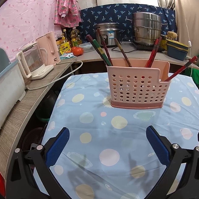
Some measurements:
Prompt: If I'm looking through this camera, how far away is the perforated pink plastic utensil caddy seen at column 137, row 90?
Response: About 247 mm from the camera.

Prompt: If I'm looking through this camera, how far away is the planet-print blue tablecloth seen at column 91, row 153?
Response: About 213 mm from the camera.

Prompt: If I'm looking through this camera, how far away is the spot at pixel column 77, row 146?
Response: About 232 mm from the camera.

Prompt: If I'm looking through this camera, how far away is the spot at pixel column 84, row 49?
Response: About 748 mm from the camera.

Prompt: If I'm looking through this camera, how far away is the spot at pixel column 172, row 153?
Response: About 52 mm from the camera.

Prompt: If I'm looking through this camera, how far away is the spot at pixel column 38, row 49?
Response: About 424 mm from the camera.

